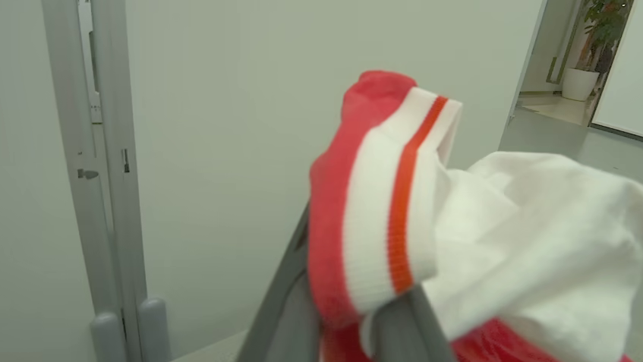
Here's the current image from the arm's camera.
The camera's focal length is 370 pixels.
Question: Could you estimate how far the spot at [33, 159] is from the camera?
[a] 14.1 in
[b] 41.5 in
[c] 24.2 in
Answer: [a] 14.1 in

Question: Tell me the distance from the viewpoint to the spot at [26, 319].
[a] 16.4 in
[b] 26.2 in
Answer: [a] 16.4 in

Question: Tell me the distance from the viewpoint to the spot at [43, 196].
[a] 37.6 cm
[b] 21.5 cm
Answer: [a] 37.6 cm

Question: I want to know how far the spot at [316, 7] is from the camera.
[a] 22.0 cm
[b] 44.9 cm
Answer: [b] 44.9 cm

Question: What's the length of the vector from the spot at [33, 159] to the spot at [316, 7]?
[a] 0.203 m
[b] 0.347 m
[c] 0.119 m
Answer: [b] 0.347 m

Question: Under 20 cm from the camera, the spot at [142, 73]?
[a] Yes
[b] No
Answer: [b] No

